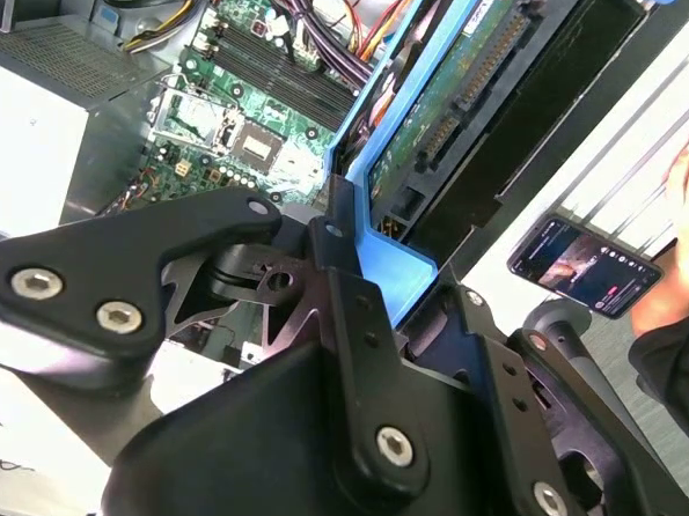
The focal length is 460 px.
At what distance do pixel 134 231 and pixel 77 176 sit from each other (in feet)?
0.881

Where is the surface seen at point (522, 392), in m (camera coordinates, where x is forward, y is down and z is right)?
(0.090, 0.026, 0.035)

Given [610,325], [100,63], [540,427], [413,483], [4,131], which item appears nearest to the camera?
[413,483]

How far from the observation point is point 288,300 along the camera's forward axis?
0.110 m

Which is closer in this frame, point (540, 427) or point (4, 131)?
point (540, 427)

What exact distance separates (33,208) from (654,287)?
0.626 metres

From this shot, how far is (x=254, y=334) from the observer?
0.421 meters

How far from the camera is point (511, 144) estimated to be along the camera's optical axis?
12.0cm

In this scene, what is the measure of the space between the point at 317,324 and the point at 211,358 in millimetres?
297

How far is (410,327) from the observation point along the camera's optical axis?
0.133 metres

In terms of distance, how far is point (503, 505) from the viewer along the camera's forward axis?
0.068 metres

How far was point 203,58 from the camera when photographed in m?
0.376

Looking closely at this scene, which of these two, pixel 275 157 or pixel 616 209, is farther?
pixel 616 209

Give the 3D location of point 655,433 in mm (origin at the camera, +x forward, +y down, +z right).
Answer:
(1985, 764, 1356)

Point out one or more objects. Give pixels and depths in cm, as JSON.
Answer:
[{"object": "blue carrier", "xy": [379, 257], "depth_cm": 12.6}]

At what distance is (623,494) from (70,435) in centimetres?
9.3

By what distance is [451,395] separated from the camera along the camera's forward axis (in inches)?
3.49

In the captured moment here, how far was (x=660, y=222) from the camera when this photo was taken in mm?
480
